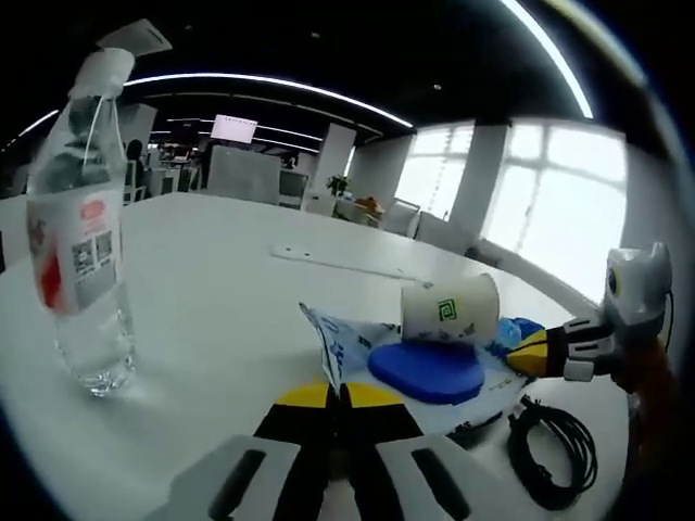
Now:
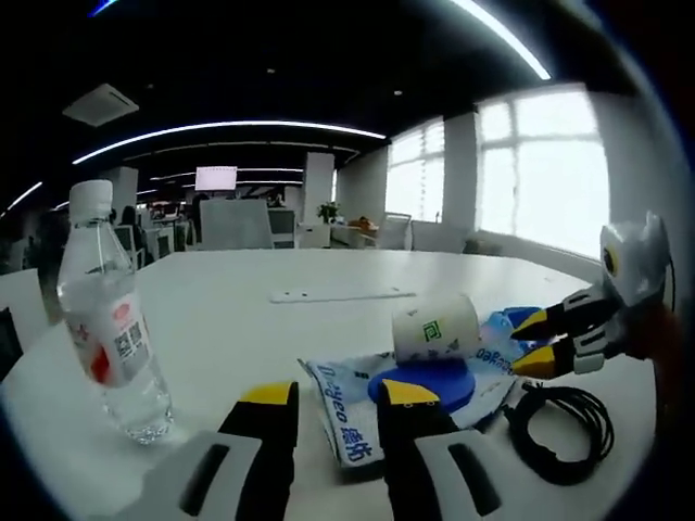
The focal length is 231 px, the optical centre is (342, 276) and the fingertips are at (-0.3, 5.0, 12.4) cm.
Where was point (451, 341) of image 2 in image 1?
[466, 325]
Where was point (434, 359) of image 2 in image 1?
[444, 342]
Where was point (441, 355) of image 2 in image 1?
[453, 339]
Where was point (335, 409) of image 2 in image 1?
[337, 370]
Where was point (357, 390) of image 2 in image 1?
[358, 357]
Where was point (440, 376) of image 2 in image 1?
[447, 361]
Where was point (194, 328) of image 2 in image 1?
[181, 266]
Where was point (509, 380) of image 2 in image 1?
[519, 381]
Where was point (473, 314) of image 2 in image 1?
[496, 300]
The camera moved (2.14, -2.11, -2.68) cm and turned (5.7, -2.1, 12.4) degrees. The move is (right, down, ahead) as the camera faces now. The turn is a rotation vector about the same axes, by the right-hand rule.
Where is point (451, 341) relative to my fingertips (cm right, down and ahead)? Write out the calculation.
In image 1: (466, 325)
Lens distortion: too large to triangulate
Estimated depth ≈ 19.2 cm
Right of the camera ≈ 10.1 cm
Down from the camera ≈ 6.0 cm
From the fingertips = (right, down, depth) − fingertips = (10.1, 6.0, 19.2) − (-0.3, 5.0, 12.4) = (10.4, 1.0, 6.8) cm
Between the fingers? no
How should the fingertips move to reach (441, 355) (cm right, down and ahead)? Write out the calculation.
In image 1: (453, 339)
Lens distortion: too large to triangulate
Estimated depth ≈ 19.9 cm
Right of the camera ≈ 9.5 cm
Down from the camera ≈ 7.6 cm
From the fingertips = (right, down, depth) − fingertips = (9.5, 7.6, 19.9) − (-0.3, 5.0, 12.4) = (9.8, 2.6, 7.5) cm
Between the fingers? no
